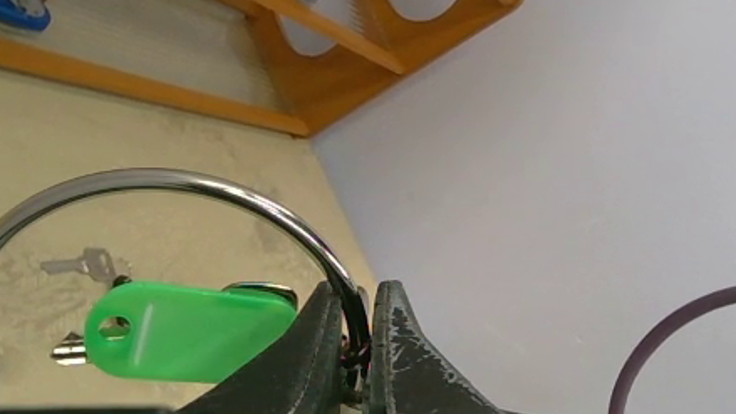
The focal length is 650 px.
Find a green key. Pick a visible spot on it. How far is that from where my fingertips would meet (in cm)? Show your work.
Where the fingertips would meet: pixel (362, 296), depth: about 14.8 cm
Green key: pixel (150, 331), depth: about 14.3 cm
Ahead = object depth - fingertip depth = 14.3 - 14.8 = -0.5 cm
Right of the fingertips: about -4.6 cm
Down from the fingertips: about 0.7 cm
Straight-line distance = sqrt(ahead^2 + right^2 + down^2) = sqrt((-0.5)^2 + (-4.6)^2 + 0.7^2) = 4.7 cm
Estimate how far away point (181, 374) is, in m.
0.145
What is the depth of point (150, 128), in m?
0.554
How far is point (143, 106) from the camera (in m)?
0.559
